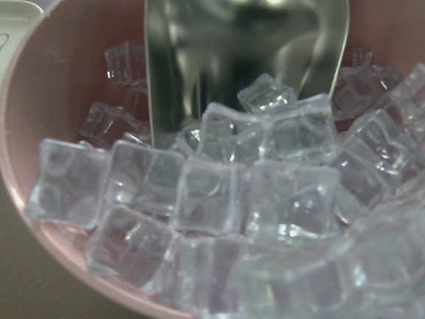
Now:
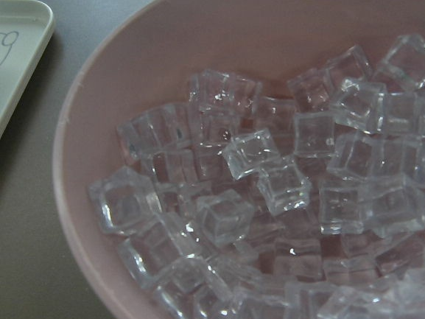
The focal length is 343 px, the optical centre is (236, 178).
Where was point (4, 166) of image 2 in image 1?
out of view
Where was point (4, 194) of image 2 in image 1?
out of view
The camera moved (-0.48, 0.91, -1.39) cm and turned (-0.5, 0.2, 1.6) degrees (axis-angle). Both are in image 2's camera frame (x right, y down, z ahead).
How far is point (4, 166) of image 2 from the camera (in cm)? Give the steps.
Same point in image 1: out of view, so can't triangulate
Depth by eye ≈ 23.9 cm
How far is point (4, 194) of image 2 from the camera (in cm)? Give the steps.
Same point in image 1: out of view, so can't triangulate
Depth by eye ≈ 22.8 cm
